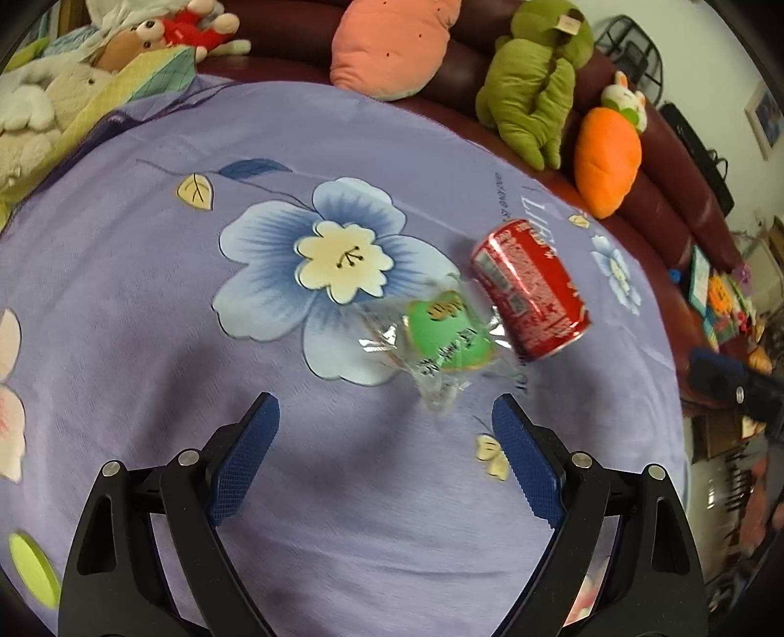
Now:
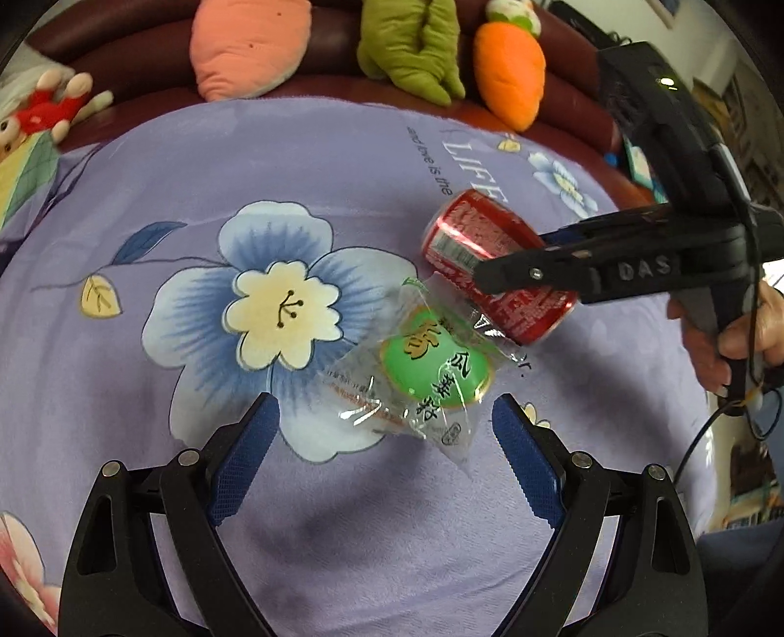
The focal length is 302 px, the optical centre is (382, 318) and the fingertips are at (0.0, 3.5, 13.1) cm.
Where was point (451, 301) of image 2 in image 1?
[478, 304]
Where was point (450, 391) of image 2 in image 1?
[452, 356]
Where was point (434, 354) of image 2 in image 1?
[450, 322]
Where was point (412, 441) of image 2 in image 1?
[407, 395]
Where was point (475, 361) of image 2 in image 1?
[480, 341]
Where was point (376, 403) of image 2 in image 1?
[389, 343]
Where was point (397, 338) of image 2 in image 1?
[425, 302]
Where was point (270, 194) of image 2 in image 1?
[365, 177]
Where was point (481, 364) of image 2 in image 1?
[484, 346]
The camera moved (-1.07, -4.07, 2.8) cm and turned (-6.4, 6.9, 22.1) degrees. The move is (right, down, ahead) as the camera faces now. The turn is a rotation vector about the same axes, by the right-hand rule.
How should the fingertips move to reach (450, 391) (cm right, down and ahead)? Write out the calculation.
Same point in image 1: (452, 356)
Lens distortion: small
Without the rotation = (452, 356) rotated by (6.4, -6.9, -22.1) degrees = (418, 301)
Disparity in y = 301 - 391 = -90 px
Pixels from centre = 301 - 318 = -17 px
Depth = (focal length × move down - pixels from centre × move ahead) / disparity = (302 × (-4.07) - (-17) × 2.8) / (-90) = (-1229.14 - (-47.6)) / (-90) = -1181.54 / (-90) = 13.1 cm
Right of the camera ≈ 3.1 cm
Down from the camera ≈ 3.3 cm
From the fingertips = (right, down, depth) - fingertips = (3.1, 3.3, 13.1) - (0.0, 3.5, 13.1) = (3.1, -0.2, 0.0) cm
Between the fingers? maybe
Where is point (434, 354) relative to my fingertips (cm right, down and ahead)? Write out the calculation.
Same point in image 1: (450, 322)
Lens distortion: small
Without the rotation = (450, 322) rotated by (6.4, -6.9, -22.1) degrees = (404, 270)
Disparity in y = 270 - 354 = -84 px
Pixels from centre = 270 - 318 = -48 px
Depth = (focal length × move down - pixels from centre × move ahead) / disparity = (302 × (-4.07) - (-48) × 2.8) / (-84) = (-1229.14 - (-134.4)) / (-84) = -1094.74 / (-84) = 13.0 cm
Right of the camera = (x - centre x) × depth / focal length = (434 - 382) × 13.0 / 302 = 2.2 cm
Down from the camera = (y - centre y) × depth / focal length = (354 - 318) × 13.0 / 302 = 1.5 cm
From the fingertips = (right, down, depth) - fingertips = (2.2, 1.5, 13.0) - (0.0, 3.5, 13.1) = (2.2, -2.0, -0.1) cm
Between the fingers? no
